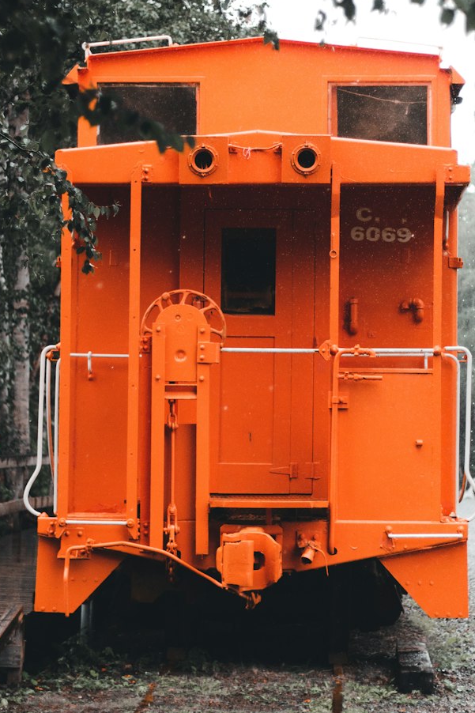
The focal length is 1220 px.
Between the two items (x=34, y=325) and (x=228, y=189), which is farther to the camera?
(x=34, y=325)

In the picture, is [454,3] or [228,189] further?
[228,189]

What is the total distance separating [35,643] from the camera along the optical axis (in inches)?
341

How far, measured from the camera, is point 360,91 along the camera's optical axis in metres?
7.88

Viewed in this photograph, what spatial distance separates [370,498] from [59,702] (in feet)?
7.13

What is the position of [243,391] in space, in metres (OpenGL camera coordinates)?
(0.04, -0.23, -7.86)

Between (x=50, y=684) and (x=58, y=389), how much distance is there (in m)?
1.82

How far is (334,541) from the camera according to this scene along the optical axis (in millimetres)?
7303

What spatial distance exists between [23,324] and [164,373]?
34.7 ft

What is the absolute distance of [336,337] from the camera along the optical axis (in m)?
7.47

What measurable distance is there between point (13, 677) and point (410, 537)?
2.49 meters

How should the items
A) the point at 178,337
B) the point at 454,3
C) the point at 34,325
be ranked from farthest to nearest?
the point at 34,325
the point at 178,337
the point at 454,3

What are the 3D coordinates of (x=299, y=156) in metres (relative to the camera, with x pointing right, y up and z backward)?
(0.37, 1.20, -7.31)

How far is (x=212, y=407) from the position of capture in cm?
781

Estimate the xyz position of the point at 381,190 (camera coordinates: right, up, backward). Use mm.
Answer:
(912, 1050, -7727)

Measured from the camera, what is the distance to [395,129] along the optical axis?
7845 millimetres

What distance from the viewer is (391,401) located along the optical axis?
24.7ft

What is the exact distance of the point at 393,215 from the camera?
7802 millimetres

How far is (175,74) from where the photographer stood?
797 cm

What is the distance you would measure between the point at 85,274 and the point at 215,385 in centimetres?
108

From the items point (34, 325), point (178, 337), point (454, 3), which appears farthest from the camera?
point (34, 325)

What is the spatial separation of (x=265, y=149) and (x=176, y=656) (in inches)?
131
